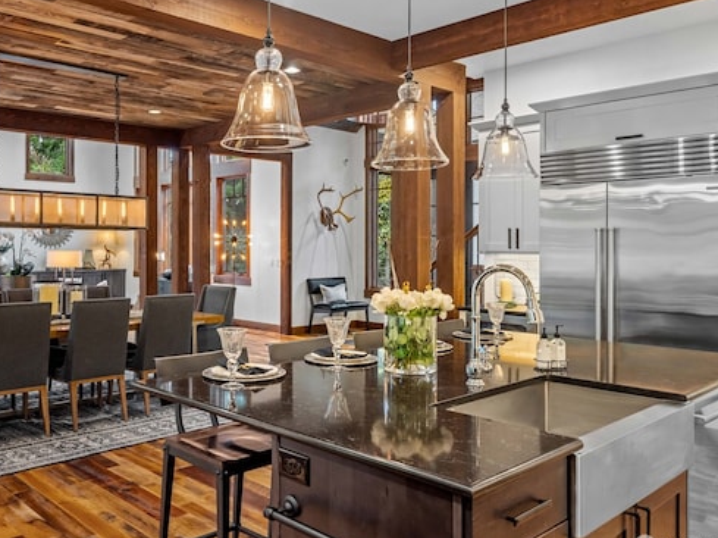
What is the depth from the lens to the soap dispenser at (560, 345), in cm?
240.2
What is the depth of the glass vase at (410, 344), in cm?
225.8
